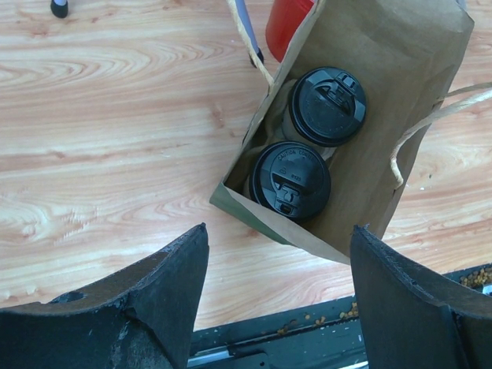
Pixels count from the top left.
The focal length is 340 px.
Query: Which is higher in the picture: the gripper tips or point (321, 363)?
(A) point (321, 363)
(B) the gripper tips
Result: B
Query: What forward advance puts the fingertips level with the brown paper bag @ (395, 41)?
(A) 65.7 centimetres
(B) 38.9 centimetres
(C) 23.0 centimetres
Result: C
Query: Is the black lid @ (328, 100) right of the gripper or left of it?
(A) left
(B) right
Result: B
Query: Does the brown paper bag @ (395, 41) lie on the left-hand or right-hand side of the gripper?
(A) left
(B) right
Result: B
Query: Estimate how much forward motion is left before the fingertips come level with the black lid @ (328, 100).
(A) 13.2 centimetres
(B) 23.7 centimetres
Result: B
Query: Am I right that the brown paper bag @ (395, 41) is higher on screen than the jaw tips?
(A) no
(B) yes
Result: B
